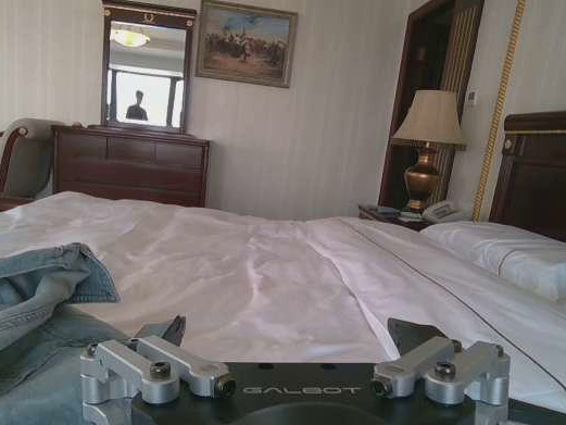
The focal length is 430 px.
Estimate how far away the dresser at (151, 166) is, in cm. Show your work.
Actual size ≈ 114.8 cm
Edge pixels: (55, 157), (206, 172)
Size in the image = sqrt((206 - 55)^2 + (172 - 157)^2) = 152 px
Distance = focal length * actual size / size in the image = 430 * 114.8 / 152 = 324.8 cm
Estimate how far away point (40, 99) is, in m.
3.605
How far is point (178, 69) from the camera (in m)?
3.621
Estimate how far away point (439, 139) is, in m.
2.442
